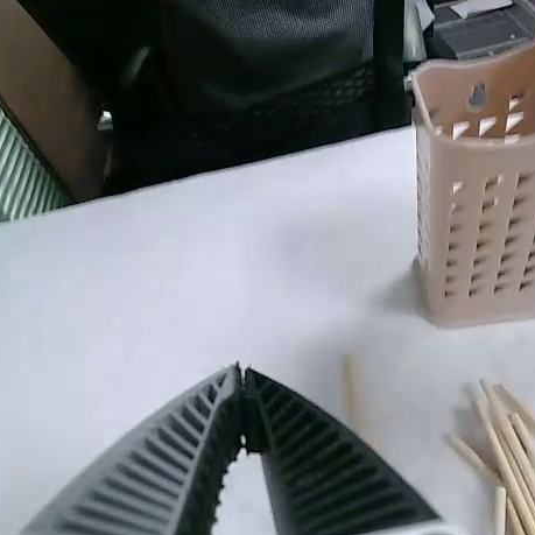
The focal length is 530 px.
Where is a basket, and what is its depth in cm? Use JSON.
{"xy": [513, 210], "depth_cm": 27.0}
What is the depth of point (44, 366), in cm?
39.2
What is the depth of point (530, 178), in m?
0.25
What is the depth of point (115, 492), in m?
0.09
